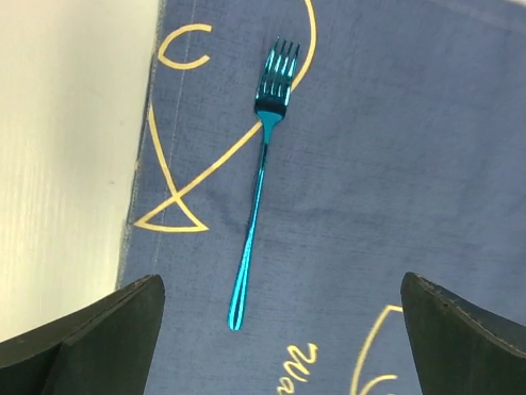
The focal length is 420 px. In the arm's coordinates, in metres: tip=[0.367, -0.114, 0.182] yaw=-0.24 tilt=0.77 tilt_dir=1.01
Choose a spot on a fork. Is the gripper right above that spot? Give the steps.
Fork: at (270, 102)
Where the gripper would land: (217, 226)
Gap right in the picture ≈ 0.040 m
Gap up in the picture ≈ 0.088 m
Picture right, in the arm's axes = (cos(yaw), sin(yaw)) = (cos(-0.24), sin(-0.24)) = (0.971, -0.238)
Picture up, in the arm's axes = (-sin(yaw), cos(yaw)) = (0.238, 0.971)
Move = gap right × picture right + gap up × picture up = 0.040 × (0.971, -0.238) + 0.088 × (0.238, 0.971) = (0.060, 0.076) m
New position = tip + move = (0.367, -0.114) + (0.060, 0.076) = (0.427, -0.038) m
Length of the move = √(0.060² + 0.076²) = 0.097 m
Lined up (within 0.02 m)? 0.097 ≥ 0.02, so no
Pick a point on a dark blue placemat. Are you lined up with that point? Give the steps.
Dark blue placemat: at (425, 157)
Where the gripper would land: (217, 226)
Gap right in the picture ≈ 0.172 m
Gap up in the picture ≈ 0.050 m
Picture right, in the arm's axes = (cos(yaw), sin(yaw)) = (cos(-0.24), sin(-0.24)) = (0.971, -0.238)
Picture up, in the arm's axes = (-sin(yaw), cos(yaw)) = (0.238, 0.971)
Move = gap right × picture right + gap up × picture up = 0.172 × (0.971, -0.238) + 0.050 × (0.238, 0.971) = (0.179, 0.008) m
New position = tip + move = (0.367, -0.114) + (0.179, 0.008) = (0.546, -0.106) m
Length of the move = √(0.179² + 0.008²) = 0.179 m
Lined up (within 0.02 m)? 0.179 ≥ 0.02, so no
